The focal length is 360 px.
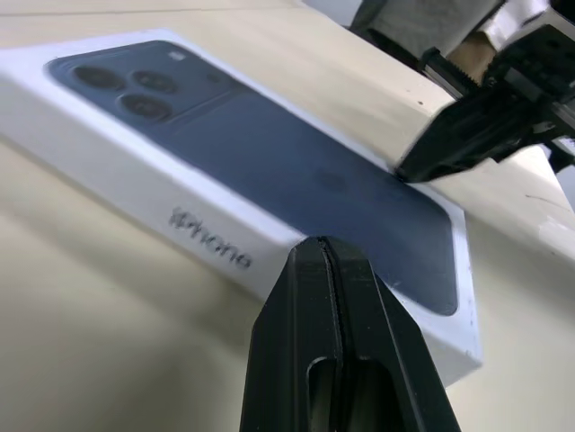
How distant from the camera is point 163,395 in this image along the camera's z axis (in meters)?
0.087

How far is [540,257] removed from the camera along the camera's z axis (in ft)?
0.793

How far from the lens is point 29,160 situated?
11.6 centimetres

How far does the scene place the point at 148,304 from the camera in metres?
0.101

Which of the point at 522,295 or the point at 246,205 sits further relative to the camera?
the point at 522,295

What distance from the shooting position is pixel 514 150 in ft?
0.589

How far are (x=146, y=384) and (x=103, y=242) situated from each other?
0.045 metres

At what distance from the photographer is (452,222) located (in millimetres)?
164

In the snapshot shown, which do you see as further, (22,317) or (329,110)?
(329,110)

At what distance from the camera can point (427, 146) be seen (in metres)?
0.163

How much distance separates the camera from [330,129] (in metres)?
0.180

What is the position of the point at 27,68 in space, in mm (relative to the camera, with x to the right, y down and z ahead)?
(-80, -47, 107)

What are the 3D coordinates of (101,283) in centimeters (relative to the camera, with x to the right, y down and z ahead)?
(-5.3, 1.8, 10.1)

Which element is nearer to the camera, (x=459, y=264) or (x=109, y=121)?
(x=109, y=121)

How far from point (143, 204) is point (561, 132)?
0.615ft

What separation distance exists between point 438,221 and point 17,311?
6.13 inches

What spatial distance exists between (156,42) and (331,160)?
0.329ft
